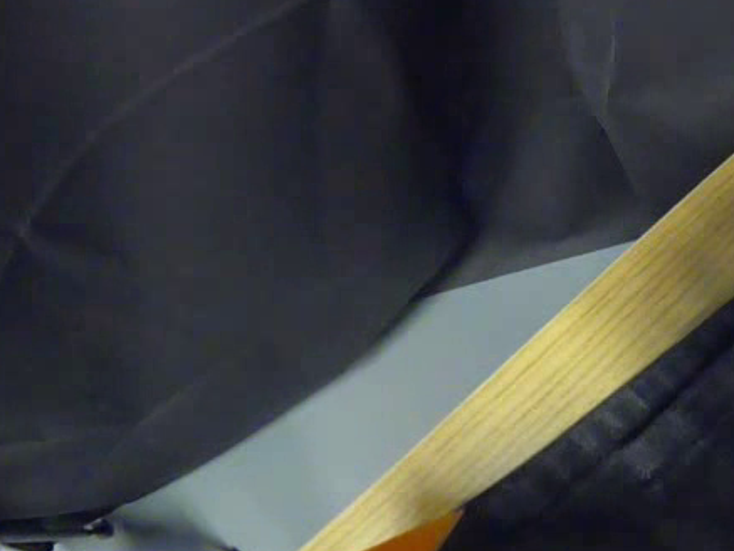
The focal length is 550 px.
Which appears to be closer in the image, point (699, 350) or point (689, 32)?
point (699, 350)

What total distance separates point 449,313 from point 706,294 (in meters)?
0.92

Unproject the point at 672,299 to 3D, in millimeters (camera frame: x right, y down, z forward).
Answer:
(100, 9, 156)

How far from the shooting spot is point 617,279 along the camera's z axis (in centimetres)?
16.8

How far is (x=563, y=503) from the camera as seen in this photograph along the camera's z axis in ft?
0.48

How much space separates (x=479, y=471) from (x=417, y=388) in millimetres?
907

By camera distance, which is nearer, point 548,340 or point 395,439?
point 548,340

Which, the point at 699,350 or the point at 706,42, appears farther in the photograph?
the point at 706,42

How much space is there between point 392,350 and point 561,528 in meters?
0.96

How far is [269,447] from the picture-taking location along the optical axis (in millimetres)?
1168

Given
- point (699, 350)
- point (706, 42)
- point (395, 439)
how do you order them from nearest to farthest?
point (699, 350) < point (706, 42) < point (395, 439)

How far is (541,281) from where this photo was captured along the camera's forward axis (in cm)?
101.1

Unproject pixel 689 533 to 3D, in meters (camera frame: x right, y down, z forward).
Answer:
(0.088, 0.090, 0.122)

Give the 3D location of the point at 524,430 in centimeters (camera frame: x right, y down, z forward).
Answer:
(5.0, 5.9, 16.6)

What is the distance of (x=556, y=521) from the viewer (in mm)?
145

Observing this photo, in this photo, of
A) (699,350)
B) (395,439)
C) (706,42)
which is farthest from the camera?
(395,439)

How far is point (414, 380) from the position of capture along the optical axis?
1.06 metres

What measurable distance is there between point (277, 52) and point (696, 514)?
41.8 cm

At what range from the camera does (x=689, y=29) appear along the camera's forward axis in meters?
0.38

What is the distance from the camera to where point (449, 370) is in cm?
103.9

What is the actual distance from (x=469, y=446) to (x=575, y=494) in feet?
0.14

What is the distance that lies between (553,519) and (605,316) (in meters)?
0.08

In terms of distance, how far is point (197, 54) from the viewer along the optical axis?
0.37 meters
